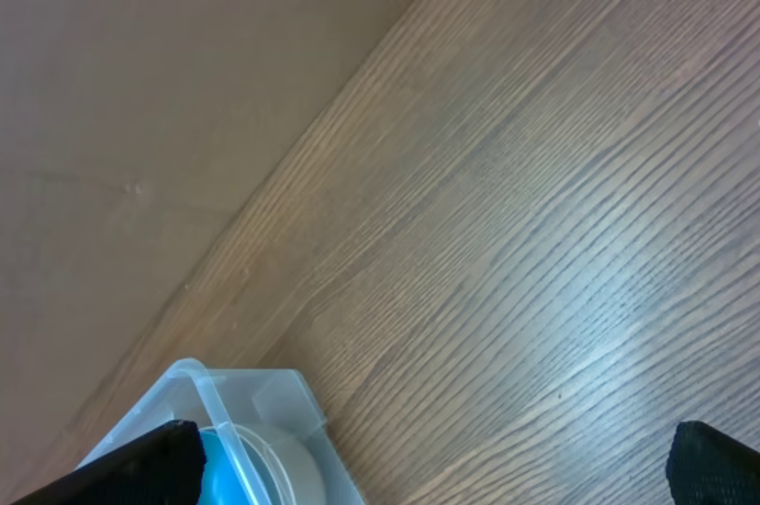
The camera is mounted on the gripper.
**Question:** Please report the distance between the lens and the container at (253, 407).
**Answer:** approximately 47.7 centimeters

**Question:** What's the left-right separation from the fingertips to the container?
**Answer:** left by 17.3 centimeters

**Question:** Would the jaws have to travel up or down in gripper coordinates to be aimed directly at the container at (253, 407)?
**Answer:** down

